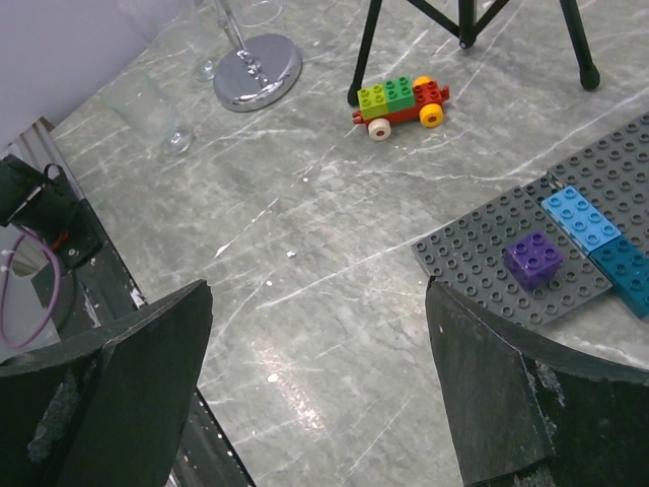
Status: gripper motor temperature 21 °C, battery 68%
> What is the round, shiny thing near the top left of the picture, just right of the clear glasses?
It is a round, shiny metal base with a stem rising from it.
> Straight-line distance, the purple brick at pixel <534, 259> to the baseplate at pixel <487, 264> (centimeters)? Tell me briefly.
Somewhere around 5.4 centimetres.
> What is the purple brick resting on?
A grey studded baseplate.
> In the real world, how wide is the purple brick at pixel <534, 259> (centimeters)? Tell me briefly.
The purple brick at pixel <534, 259>: about 4.2 centimetres.
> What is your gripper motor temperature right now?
It's 21 °C.
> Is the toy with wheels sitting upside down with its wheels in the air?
No, its wheels are on the surface.
